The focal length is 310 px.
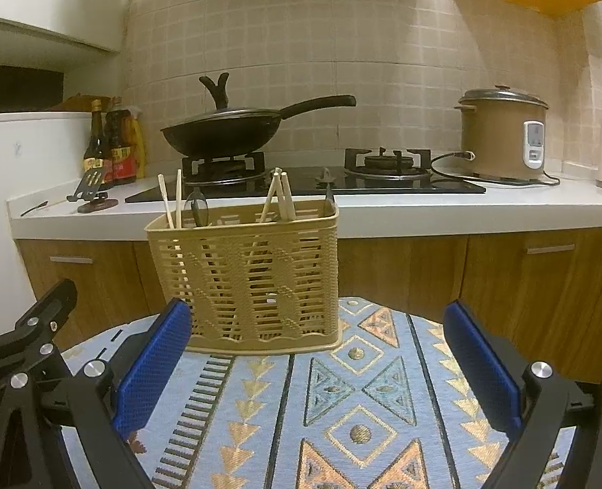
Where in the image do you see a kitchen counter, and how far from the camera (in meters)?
(372, 208), 0.452 meters

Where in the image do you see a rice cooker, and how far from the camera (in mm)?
[503,138], 630 mm

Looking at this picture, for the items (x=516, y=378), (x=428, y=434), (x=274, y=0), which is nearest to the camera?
(x=516, y=378)

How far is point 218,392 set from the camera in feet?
0.875

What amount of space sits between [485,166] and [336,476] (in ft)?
2.560

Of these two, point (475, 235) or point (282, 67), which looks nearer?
point (475, 235)

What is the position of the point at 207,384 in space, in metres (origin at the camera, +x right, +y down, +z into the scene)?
(-0.093, 0.138, 0.277)

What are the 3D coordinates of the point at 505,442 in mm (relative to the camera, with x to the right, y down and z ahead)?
(155, 160, 169)

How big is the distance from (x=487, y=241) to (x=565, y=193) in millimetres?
307

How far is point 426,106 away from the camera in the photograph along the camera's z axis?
3.029ft

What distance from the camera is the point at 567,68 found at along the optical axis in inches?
29.54

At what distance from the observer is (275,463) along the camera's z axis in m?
0.193

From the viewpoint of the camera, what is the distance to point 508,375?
66mm

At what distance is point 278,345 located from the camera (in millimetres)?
315

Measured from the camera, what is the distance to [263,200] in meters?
0.517

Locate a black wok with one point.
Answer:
[230, 132]

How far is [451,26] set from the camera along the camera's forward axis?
80.9cm

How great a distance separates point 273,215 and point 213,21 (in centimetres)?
94.5

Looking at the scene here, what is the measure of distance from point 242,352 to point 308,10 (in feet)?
3.389

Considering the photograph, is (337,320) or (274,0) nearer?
(337,320)
